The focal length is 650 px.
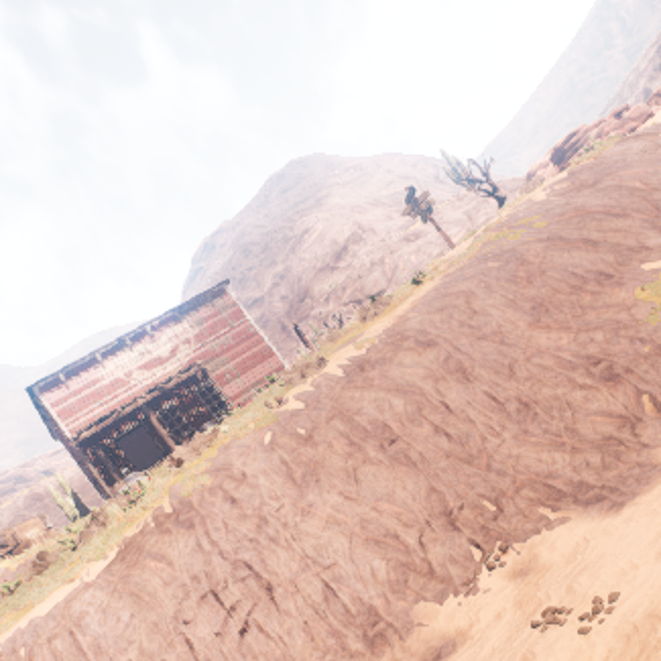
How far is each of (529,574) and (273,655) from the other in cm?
471

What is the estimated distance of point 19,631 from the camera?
1245 cm

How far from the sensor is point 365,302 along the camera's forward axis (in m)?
48.1

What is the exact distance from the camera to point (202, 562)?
1203 centimetres

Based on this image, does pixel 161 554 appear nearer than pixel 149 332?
Yes

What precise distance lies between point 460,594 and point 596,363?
5.72m

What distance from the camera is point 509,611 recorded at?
861 centimetres

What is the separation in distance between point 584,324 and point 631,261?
251 cm

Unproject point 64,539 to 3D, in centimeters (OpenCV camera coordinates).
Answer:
(-851, 682, 2089)

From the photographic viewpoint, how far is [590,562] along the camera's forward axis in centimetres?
821

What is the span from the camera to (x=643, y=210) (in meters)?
17.1

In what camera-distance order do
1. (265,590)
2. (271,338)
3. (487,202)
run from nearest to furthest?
1. (265,590)
2. (487,202)
3. (271,338)

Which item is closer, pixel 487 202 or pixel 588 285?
pixel 588 285

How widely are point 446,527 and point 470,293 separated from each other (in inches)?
274

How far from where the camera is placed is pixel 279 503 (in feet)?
41.5

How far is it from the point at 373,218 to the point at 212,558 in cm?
5181

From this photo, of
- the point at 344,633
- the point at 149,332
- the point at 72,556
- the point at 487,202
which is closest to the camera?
the point at 344,633

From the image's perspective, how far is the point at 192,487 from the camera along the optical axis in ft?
45.9

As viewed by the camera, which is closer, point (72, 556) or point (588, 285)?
point (588, 285)

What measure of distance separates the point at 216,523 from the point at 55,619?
3.47 meters

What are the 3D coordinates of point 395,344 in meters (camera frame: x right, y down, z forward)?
(1.62, 0.41, 15.76)

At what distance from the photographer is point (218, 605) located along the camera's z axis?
1147 centimetres

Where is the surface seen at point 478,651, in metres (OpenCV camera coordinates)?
(1.97, 4.27, 8.02)
